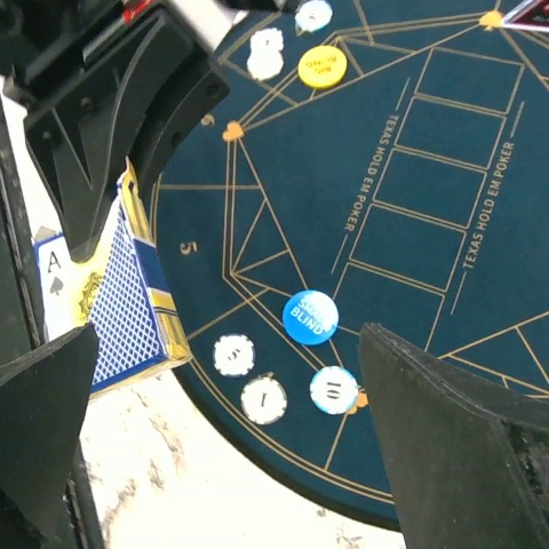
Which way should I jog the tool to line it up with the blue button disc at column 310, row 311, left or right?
Right, as far as I can tell.

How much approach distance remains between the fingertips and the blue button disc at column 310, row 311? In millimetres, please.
Roughly 156 mm.

